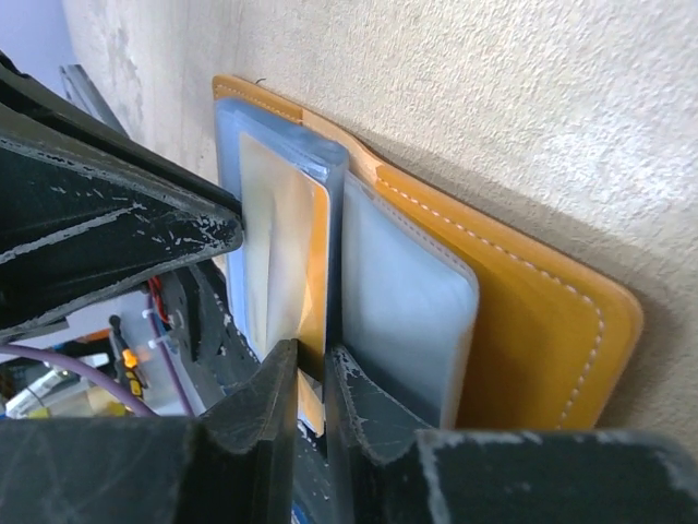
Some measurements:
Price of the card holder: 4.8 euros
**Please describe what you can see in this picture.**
Black gripper jaws are at an open mustard-orange leather card holder with clear plastic sleeves, resting on a pale speckled surface, with some cables and clutter in the background.

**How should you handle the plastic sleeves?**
Grip them gently, without bending or tearing them.

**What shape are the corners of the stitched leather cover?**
The corners of the leather cover are rounded.

**From the spot at pixel (x=281, y=234), how far is the surface at (x=436, y=348) (mm)? Leave out the unit.**
58

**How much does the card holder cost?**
4.8 euros

**I'd like the distance from the camera to the spot at pixel (x=281, y=234). Use mm. Leave out the unit.**
134

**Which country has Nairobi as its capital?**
Kenya

**The surface at (x=265, y=123) is how far from the camera (mm)? Leave out the unit.**
135

